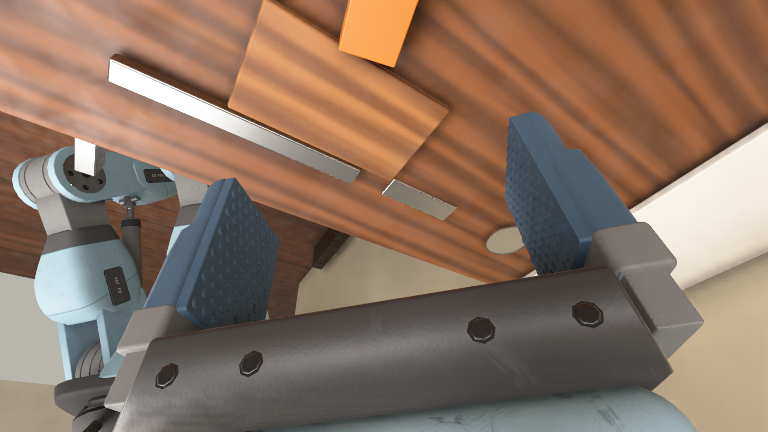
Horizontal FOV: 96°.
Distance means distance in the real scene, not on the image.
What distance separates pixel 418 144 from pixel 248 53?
0.134m

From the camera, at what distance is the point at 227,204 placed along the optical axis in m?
0.115

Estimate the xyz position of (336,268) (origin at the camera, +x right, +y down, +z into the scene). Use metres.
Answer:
(-0.216, 0.239, 1.576)

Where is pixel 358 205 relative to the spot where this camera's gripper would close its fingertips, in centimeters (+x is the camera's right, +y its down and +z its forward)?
(-2.2, 0.1, 20.3)

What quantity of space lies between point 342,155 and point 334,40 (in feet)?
0.288

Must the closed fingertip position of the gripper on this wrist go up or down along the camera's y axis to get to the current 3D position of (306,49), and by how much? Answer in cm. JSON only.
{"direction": "up", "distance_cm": 9.4}

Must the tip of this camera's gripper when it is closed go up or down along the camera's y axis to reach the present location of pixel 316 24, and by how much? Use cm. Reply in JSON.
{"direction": "up", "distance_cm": 10.8}

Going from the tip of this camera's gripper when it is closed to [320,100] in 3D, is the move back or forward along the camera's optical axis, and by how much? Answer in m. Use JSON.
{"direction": "forward", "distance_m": 0.113}

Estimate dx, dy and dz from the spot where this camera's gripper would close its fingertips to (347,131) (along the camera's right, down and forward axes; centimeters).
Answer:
(-2.5, -5.4, 13.3)

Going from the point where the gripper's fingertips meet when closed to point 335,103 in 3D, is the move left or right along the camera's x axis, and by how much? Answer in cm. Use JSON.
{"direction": "left", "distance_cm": 3.2}

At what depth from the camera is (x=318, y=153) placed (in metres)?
0.275

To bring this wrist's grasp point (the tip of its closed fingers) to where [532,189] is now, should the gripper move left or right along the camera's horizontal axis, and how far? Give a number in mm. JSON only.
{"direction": "right", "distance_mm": 46}

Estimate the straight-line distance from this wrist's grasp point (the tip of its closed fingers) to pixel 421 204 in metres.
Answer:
0.205

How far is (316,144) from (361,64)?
72 mm

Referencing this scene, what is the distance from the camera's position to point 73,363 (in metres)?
0.771

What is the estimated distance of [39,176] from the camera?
2.428 ft

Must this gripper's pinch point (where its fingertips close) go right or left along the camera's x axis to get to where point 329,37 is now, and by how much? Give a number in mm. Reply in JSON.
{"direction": "left", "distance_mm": 31}

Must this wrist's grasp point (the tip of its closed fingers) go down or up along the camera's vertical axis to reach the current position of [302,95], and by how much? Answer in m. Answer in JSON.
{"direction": "up", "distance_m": 0.073}

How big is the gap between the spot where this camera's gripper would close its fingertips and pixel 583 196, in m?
0.070

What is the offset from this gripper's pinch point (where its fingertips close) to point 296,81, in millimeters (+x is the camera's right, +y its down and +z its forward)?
(-57, -80, 102)
